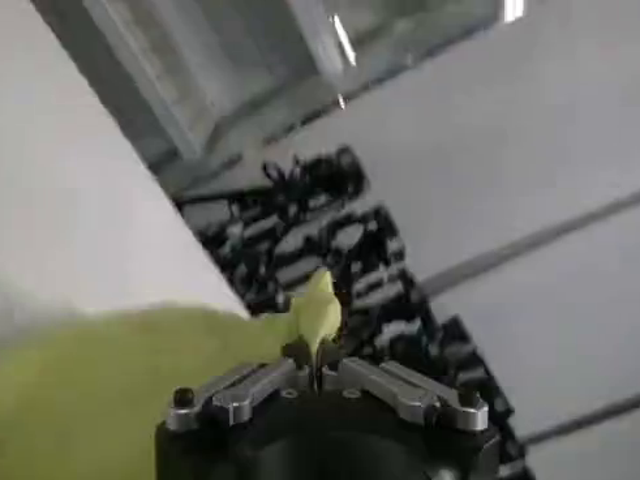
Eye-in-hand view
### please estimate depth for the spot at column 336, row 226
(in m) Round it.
approx. 1.2 m

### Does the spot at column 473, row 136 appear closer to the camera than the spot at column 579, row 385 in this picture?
yep

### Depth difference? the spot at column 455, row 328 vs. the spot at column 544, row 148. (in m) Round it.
approx. 0.3 m

